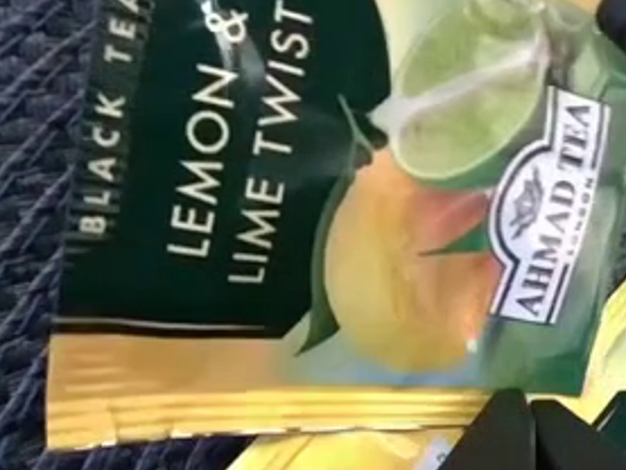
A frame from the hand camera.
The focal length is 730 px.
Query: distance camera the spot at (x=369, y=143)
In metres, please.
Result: The depth is 0.087 m.
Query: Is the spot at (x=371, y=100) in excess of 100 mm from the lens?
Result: no
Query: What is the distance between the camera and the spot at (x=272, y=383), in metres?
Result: Close to 0.087 m.
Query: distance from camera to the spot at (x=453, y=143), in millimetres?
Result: Approximately 90 mm.
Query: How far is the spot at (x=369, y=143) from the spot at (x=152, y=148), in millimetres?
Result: Close to 24 mm.
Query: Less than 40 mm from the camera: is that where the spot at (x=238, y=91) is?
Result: no
